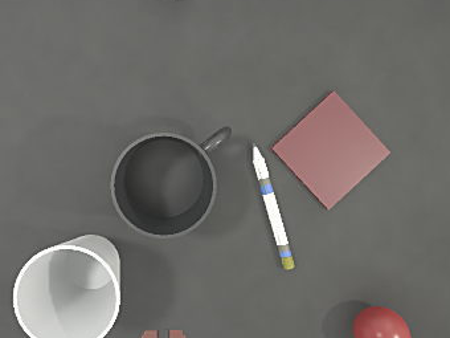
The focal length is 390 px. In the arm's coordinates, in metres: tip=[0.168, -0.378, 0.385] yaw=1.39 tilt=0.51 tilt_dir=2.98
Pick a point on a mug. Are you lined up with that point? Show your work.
Mug: pixel (166, 183)
Spot straight below the gripper: (166, 196)
Offset right in the picture ≈ -0.001 m
Offset up in the picture ≈ 0.014 m
Picture right, in the arm's axes = (cos(yaw), sin(yaw)) = (cos(1.39), sin(1.39)) = (0.180, 0.984)
Picture up, in the arm's axes = (-sin(yaw), cos(yaw)) = (-0.984, 0.180)
Move = offset right · picture right + offset up · picture up = -0.001 · (0.180, 0.984) + 0.014 · (-0.984, 0.180) = (-0.014, 0.002) m
New position = tip + move = (0.168, -0.378) + (-0.014, 0.002) = (0.154, -0.376) m
Distance to move = √((-0.014)² + 0.002²) = 0.014 m
Lined up (within 0.02 m)? 0.014 < 0.02, so yes
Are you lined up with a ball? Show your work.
Ball: pixel (381, 333)
Spot straight below the gripper: (166, 196)
Offset right in the picture ≈ 0.212 m
Offset up in the picture ≈ -0.131 m
Picture right, in the arm's axes = (cos(yaw), sin(yaw)) = (cos(1.39), sin(1.39)) = (0.180, 0.984)
Picture up, in the arm's axes = (-sin(yaw), cos(yaw)) = (-0.984, 0.180)
Move = offset right · picture right + offset up · picture up = 0.212 · (0.180, 0.984) + (-0.131) · (-0.984, 0.180) = (0.167, 0.185) m
New position = tip + move = (0.168, -0.378) + (0.167, 0.185) = (0.335, -0.193) m
Distance to move = √(0.167² + 0.185²) = 0.249 m
Lined up (within 0.02 m)? 0.249 ≥ 0.02, so no
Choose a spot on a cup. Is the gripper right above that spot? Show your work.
Cup: pixel (69, 293)
Spot straight below the gripper: (166, 196)
Offset right in the picture ≈ -0.102 m
Offset up in the picture ≈ -0.098 m
Picture right, in the arm's axes = (cos(yaw), sin(yaw)) = (cos(1.39), sin(1.39)) = (0.180, 0.984)
Picture up, in the arm's axes = (-sin(yaw), cos(yaw)) = (-0.984, 0.180)
Move = offset right · picture right + offset up · picture up = -0.102 · (0.180, 0.984) + (-0.098) · (-0.984, 0.180) = (0.078, -0.118) m
New position = tip + move = (0.168, -0.378) + (0.078, -0.118) = (0.246, -0.496) m
Distance to move = √(0.078² + (-0.118)²) = 0.141 m
Lined up (within 0.02 m)? 0.141 ≥ 0.02, so no
